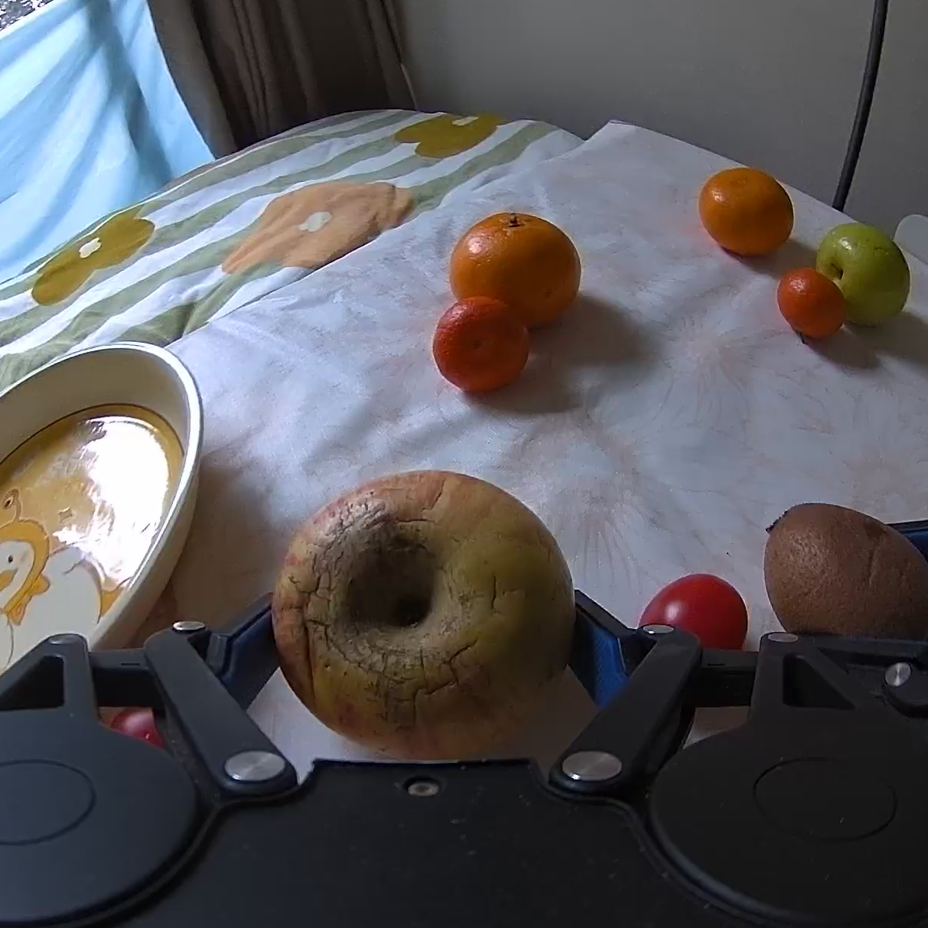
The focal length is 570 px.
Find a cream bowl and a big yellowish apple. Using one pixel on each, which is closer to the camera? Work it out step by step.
Cream bowl: at (148, 378), depth ~ 24.4 cm
Big yellowish apple: at (424, 612), depth ~ 11.6 cm
Comparison: 11.6 < 24.4
Closer to the camera: big yellowish apple
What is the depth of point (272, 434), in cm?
23.9
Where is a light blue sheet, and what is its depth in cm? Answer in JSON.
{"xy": [59, 122], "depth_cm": 100.0}
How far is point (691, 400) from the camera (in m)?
0.22
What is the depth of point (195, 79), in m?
1.06
